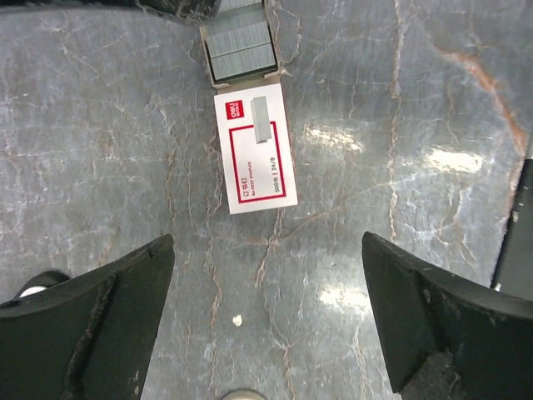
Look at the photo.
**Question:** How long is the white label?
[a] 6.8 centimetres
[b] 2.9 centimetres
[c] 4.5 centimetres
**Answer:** a

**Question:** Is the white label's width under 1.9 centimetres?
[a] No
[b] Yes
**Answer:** a

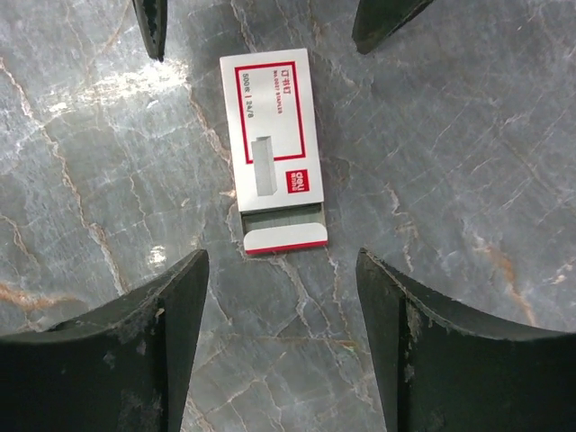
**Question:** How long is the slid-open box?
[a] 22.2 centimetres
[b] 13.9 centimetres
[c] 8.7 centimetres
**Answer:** c

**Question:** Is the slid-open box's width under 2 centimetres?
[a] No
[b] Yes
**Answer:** a

